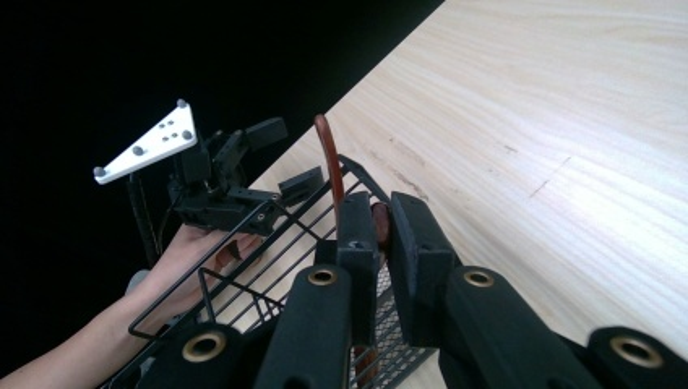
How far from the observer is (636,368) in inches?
1.97

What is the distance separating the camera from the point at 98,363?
32.2cm

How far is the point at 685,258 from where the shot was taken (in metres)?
0.213

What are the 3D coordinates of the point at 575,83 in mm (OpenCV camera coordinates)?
(204, -98, 308)

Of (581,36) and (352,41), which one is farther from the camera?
(352,41)

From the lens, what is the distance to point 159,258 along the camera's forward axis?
1.116 feet

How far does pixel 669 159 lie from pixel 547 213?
0.277 ft

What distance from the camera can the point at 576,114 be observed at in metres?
0.293

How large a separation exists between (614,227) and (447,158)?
0.142m

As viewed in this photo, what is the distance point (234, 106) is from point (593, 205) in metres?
0.957

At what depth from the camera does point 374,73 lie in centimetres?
45.9

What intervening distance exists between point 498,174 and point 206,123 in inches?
35.84

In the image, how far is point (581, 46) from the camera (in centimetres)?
32.5

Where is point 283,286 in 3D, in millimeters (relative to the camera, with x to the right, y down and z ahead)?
(-60, 92, 353)

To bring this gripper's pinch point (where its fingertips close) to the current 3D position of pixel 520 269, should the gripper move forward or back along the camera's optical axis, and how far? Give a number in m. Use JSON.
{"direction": "forward", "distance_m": 0.143}

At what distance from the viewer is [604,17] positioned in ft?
1.079

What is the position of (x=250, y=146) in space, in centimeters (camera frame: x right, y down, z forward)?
(-9.7, -5.0, 37.1)

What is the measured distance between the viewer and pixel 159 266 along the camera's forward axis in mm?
323

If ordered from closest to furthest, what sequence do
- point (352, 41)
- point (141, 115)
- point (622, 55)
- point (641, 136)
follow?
1. point (641, 136)
2. point (622, 55)
3. point (141, 115)
4. point (352, 41)

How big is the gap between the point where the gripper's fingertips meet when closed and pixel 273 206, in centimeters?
18.1

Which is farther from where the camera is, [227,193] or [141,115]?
[141,115]

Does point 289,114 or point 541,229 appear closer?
point 541,229

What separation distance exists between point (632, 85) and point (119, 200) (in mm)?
1166

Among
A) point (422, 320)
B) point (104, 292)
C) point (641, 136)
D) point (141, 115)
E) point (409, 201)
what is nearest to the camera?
point (422, 320)

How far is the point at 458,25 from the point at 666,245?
320 mm

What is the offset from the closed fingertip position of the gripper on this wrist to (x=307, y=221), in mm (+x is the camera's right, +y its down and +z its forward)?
(-47, 22, 266)

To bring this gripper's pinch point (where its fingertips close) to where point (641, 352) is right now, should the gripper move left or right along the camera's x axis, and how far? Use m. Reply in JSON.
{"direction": "right", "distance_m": 0.037}
